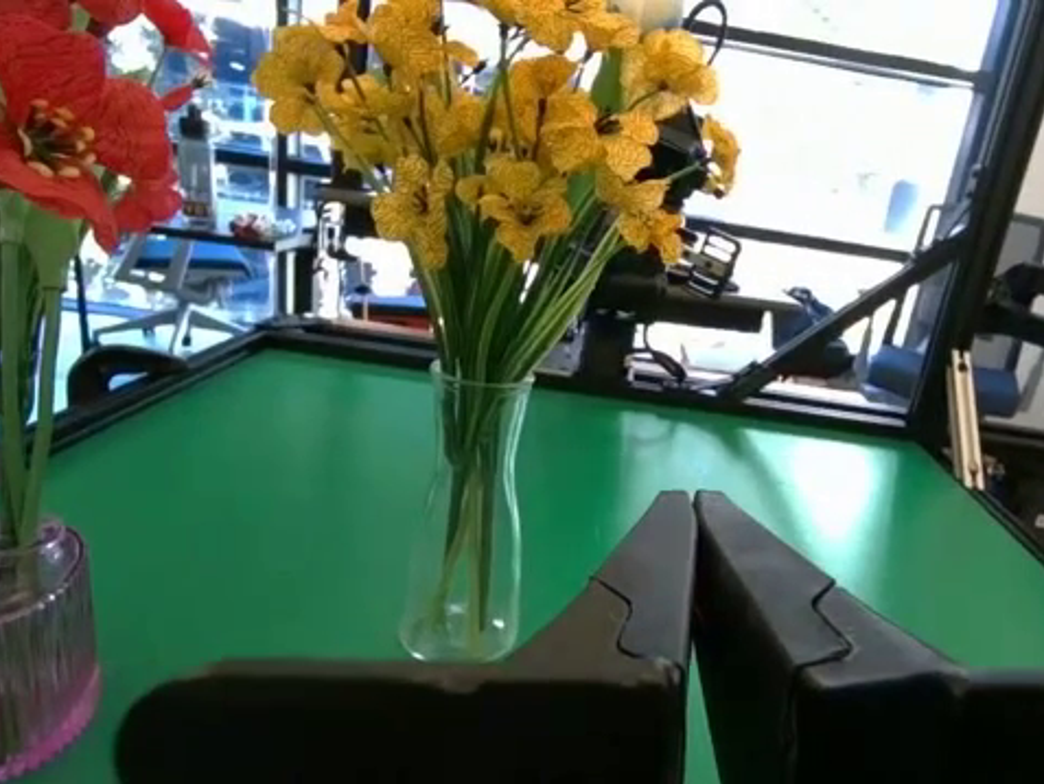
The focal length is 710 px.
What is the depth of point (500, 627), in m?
0.36
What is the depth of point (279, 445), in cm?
55.7
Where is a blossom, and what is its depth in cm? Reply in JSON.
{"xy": [670, 77], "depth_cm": 27.3}
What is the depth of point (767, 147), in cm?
363.5
